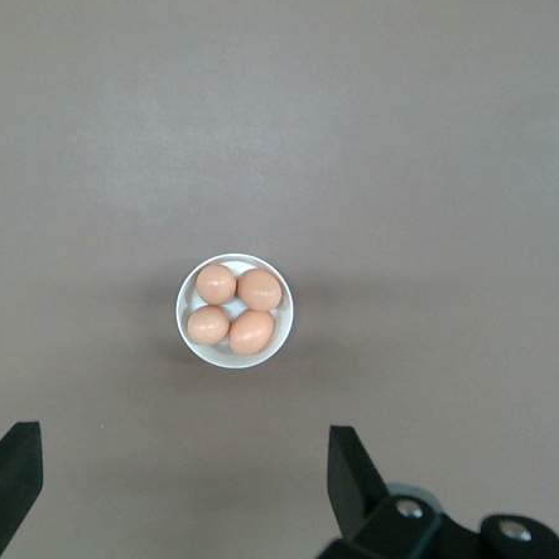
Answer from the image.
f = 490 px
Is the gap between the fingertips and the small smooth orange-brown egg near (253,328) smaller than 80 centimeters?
yes
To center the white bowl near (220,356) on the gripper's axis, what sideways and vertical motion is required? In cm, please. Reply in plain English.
The in-plane displacement from the gripper axis to the white bowl near (220,356) amounts to 1.3 centimeters right and 8.2 centimeters down.
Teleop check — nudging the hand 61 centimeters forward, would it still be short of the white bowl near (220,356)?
no
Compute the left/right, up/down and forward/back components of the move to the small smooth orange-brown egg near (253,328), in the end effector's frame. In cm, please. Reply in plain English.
Shift 4.6 centimeters right, 5.0 centimeters down and 33.0 centimeters forward.
